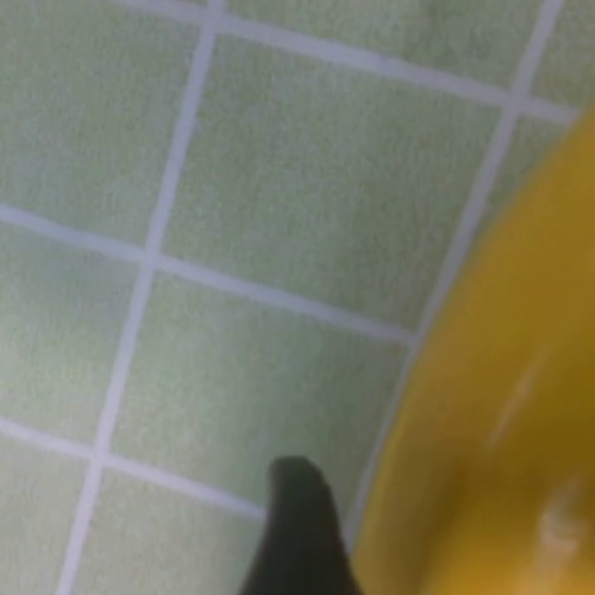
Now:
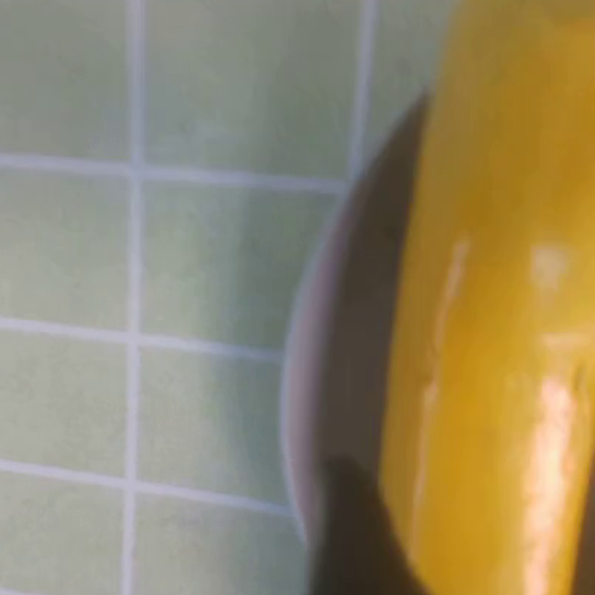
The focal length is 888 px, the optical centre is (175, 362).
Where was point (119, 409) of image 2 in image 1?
out of view
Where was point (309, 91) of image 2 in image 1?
out of view
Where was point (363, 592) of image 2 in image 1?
on the gripper
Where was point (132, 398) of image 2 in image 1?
out of view
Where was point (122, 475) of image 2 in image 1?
out of view
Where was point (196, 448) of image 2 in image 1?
out of view
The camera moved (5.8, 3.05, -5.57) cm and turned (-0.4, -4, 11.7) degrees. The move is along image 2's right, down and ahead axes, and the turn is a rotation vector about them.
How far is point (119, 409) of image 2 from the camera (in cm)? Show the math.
Match in image 1: out of view, so can't triangulate
Estimated depth ~ 22.7 cm
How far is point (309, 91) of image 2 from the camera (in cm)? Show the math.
Match in image 1: out of view, so can't triangulate
Estimated depth ~ 18.9 cm
